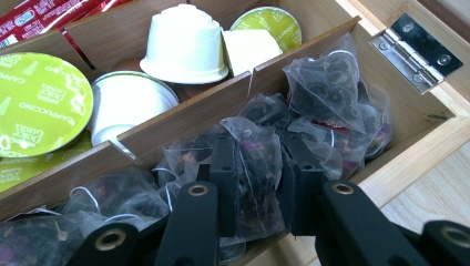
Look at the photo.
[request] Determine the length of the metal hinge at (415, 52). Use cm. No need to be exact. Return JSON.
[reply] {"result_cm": 4}
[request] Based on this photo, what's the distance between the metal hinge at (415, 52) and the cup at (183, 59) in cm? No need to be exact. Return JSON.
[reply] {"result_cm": 12}
